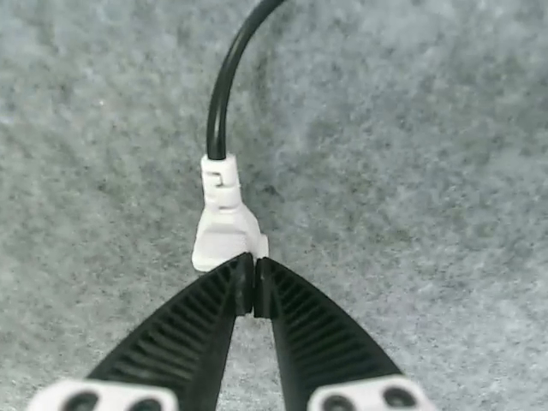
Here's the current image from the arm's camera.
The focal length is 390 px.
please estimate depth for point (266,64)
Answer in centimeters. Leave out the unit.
10.7

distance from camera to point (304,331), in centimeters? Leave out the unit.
9.5

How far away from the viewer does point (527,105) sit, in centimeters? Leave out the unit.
10.7

